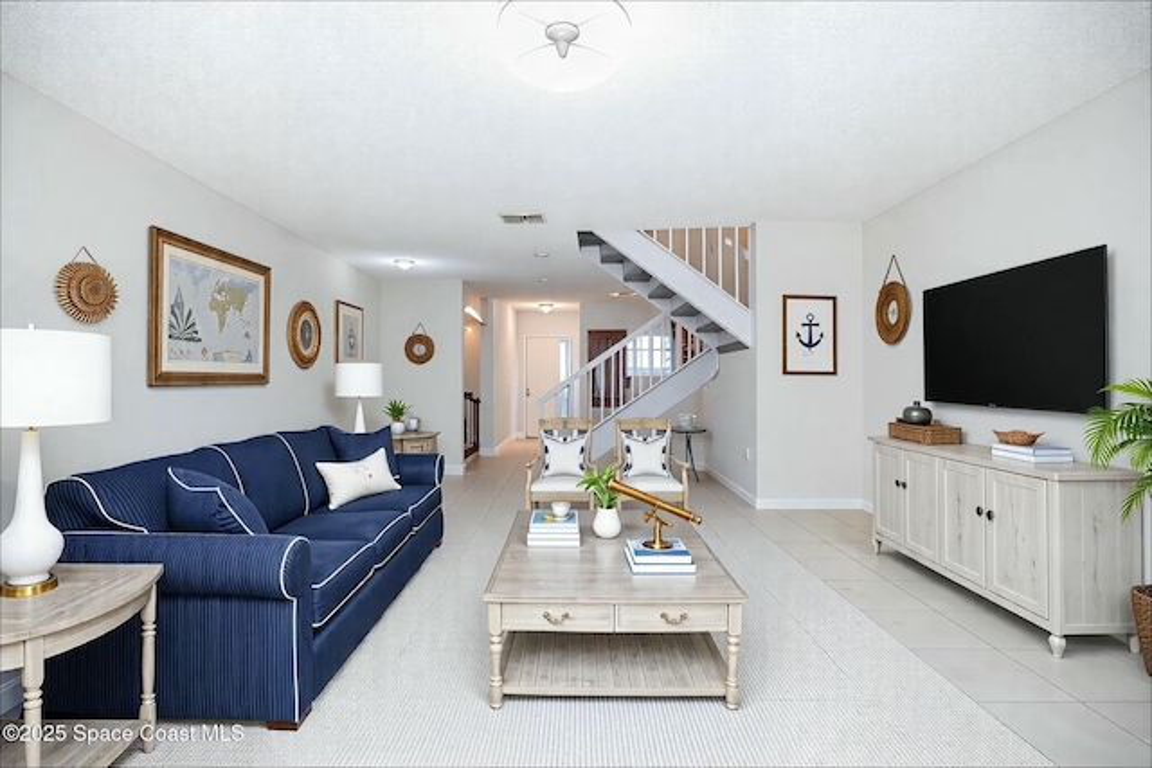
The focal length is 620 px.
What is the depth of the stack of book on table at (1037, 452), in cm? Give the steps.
Edge pixels: (991, 451), (1074, 455)
Real span ≈ 39.1 cm
Apparent span = √((1074 − 991)² + (455 − 451)²) = 83 px
Depth = focal length × real span / apparent span = 620 × 39.1 / 83 = 292.1 cm
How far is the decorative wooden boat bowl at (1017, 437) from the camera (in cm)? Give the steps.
Edge pixels: (993, 435), (1042, 436)
Real span ≈ 24.4 cm
Apparent span = √((1042 − 993)² + (436 − 435)²) = 49 px
Depth = focal length × real span / apparent span = 620 × 24.4 / 49 = 308.7 cm
